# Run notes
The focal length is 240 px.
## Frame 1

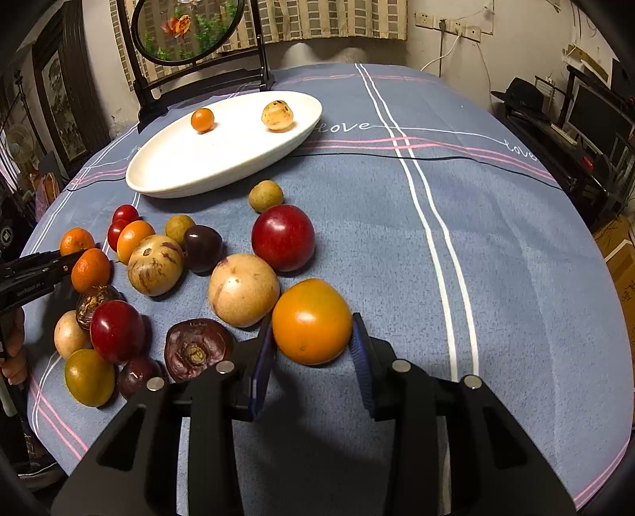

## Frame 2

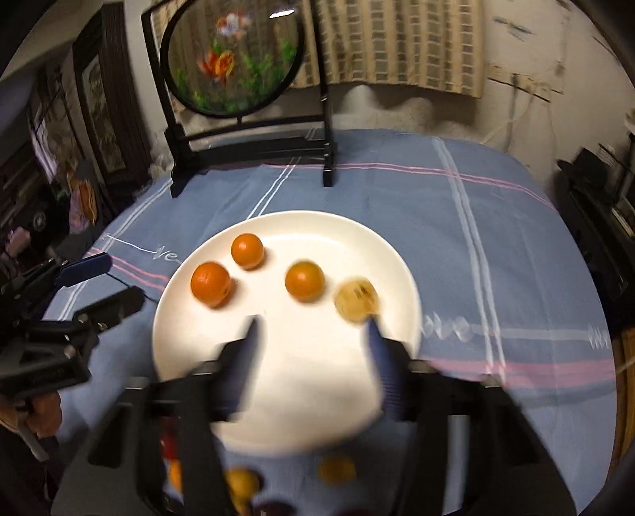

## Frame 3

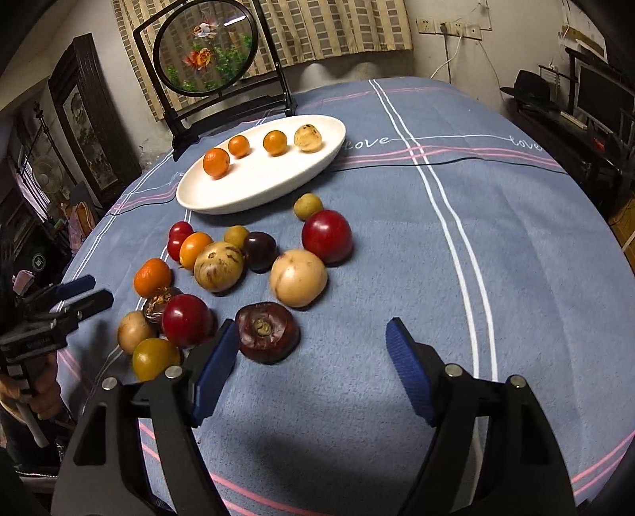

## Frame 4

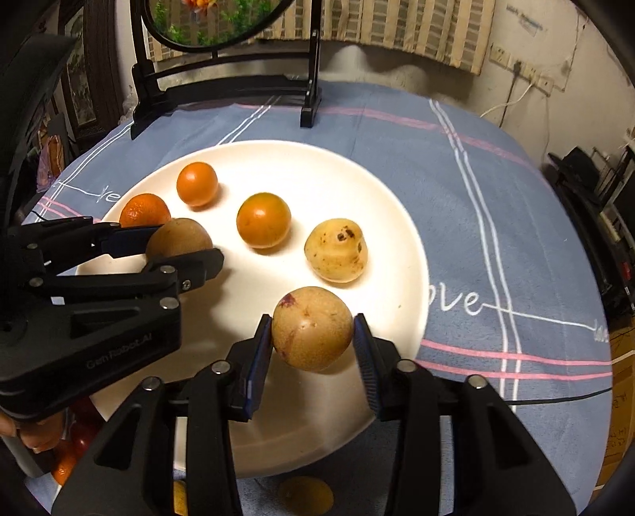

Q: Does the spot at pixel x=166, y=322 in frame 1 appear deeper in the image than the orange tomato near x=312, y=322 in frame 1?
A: Yes
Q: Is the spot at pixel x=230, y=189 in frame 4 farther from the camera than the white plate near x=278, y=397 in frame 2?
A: Yes
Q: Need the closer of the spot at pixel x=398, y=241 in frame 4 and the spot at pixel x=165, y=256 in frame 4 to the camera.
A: The spot at pixel x=165, y=256 in frame 4
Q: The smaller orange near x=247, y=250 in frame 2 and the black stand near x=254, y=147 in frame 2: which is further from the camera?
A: The black stand
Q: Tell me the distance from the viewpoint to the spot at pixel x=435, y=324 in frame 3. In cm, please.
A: ~13.4 cm
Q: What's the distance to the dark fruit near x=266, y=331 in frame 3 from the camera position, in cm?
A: ~14.5 cm
